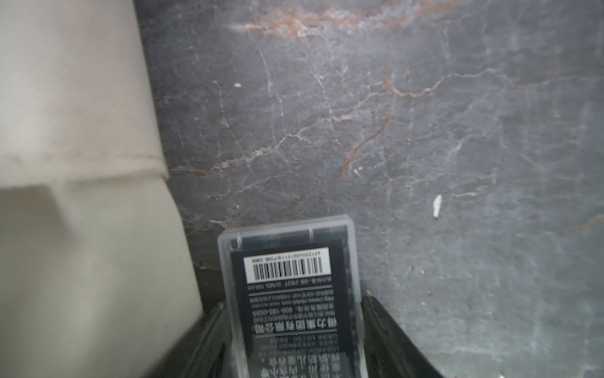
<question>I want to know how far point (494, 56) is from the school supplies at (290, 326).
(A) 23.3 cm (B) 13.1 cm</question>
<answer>B</answer>
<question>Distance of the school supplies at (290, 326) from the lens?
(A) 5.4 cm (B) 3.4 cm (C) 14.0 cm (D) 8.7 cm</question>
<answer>D</answer>
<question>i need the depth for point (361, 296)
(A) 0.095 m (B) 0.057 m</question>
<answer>A</answer>
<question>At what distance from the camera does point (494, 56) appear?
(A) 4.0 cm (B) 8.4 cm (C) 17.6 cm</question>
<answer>B</answer>
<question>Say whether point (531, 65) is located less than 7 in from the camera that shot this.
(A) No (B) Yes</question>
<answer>B</answer>
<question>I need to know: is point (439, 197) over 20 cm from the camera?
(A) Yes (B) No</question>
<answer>B</answer>
